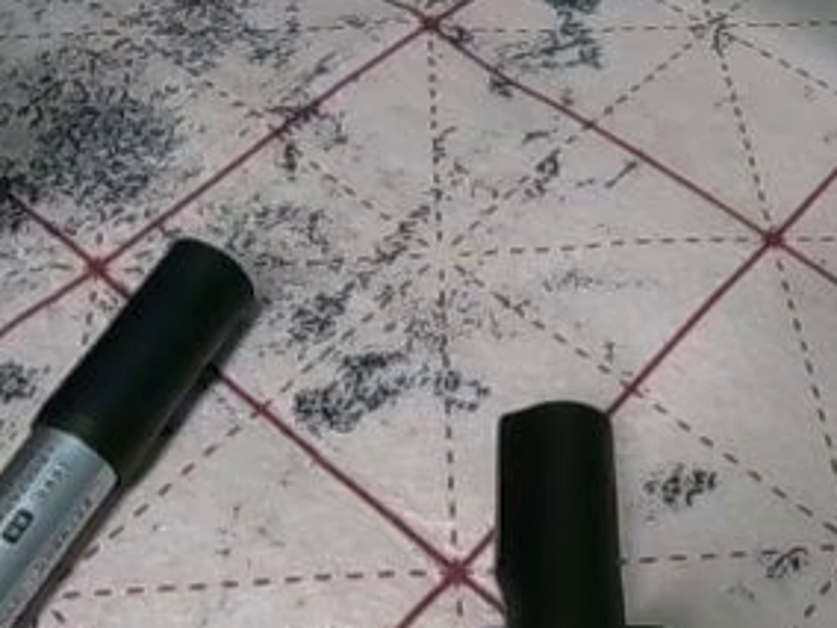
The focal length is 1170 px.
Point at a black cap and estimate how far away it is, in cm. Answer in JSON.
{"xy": [119, 399], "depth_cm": 20.5}
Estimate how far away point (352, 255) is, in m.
0.246
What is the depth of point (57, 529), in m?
0.192
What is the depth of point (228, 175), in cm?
25.9
